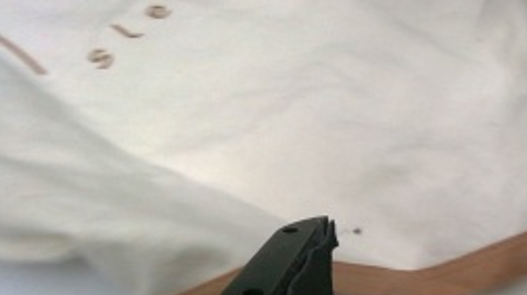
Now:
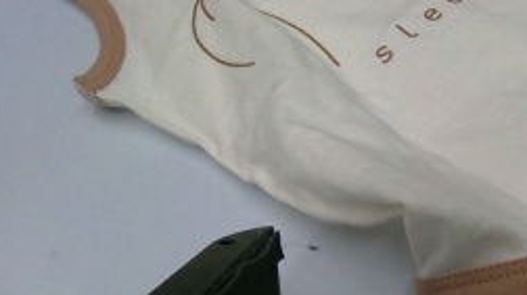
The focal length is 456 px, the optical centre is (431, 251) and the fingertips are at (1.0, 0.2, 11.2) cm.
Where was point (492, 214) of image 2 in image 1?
[188, 230]
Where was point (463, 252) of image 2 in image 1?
[164, 275]
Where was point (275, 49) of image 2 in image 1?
out of view
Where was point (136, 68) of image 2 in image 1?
out of view
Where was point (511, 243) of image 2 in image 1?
[214, 259]
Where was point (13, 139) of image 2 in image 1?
out of view
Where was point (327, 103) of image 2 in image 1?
[5, 121]
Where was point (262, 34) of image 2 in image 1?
out of view
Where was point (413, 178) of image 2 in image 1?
[93, 201]
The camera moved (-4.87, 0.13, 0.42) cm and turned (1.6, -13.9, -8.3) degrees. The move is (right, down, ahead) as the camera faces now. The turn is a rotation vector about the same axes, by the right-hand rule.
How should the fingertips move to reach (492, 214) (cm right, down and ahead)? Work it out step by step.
In image 1: (188, 230)
Lens distortion: small
Corrected for the turn = (188, 230) rotated by (-1.6, 13.9, 8.3) degrees = (320, 220)
Disparity in x = 320 - 492 = -172 px
Pixels from centre = 320 - 431 = -111 px
Depth = (focal length * move right - pixels from centre * move ahead) / disparity = (456 * (-4.87) - (-111) * 0.42) / (-172) = (-2220.72 - (-46.62)) / (-172) = -2174.1 / (-172) = 12.6 cm
Right of the camera = (x - centre x) * depth / focal length = (492 - 431) * 12.6 / 456 = 1.7 cm
Down from the camera = (y - centre y) * depth / focal length = (214 - 251) * 12.6 / 456 = -1.0 cm
From the fingertips = (right, down, depth) - fingertips = (1.7, -1.0, 12.6) - (1.0, 0.2, 11.2) = (0.7, -1.2, 1.4) cm
If I closed now, would that point be between the fingertips? no
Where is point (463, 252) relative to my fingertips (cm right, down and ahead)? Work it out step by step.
In image 1: (164, 275)
Lens distortion: small
Corrected for the turn = (164, 275) rotated by (-1.6, 13.9, 8.3) degrees = (294, 257)
Disparity in x = 294 - 463 = -169 px
Pixels from centre = 294 - 431 = -137 px
Depth = (focal length * move right - pixels from centre * move ahead) / disparity = (456 * (-4.87) - (-137) * 0.42) / (-169) = (-2220.72 - (-57.54)) / (-169) = -2163.18 / (-169) = 12.8 cm
Right of the camera = (x - centre x) * depth / focal length = (463 - 431) * 12.8 / 456 = 0.9 cm
Down from the camera = (y - centre y) * depth / focal length = (252 - 251) * 12.8 / 456 = 0.0 cm
From the fingertips = (right, down, depth) - fingertips = (0.9, 0.0, 12.8) - (1.0, 0.2, 11.2) = (-0.1, -0.2, 1.6) cm
If I closed now, would that point be between the fingertips? no
